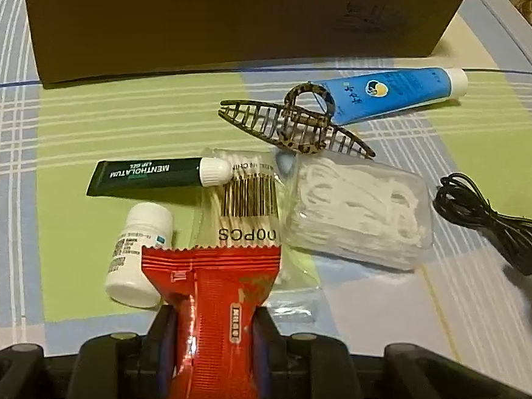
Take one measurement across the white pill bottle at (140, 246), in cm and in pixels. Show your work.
True size ≈ 5.2 cm
Edges: (129, 305), (149, 202)
Size in the image = √((149 - 129)² + (305 - 202)²) = 105 px
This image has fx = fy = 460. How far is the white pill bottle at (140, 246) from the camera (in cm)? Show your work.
Distance from the camera = focal length · true size / size in the image = 460 · 5.2 / 105 = 22.8 cm
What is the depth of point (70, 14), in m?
0.25
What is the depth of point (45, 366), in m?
0.10
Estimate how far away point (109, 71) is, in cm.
29.8
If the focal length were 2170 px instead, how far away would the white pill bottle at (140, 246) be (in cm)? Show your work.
Distance from the camera = focal length · true size / size in the image = 2170 · 5.2 / 105 = 107.5 cm
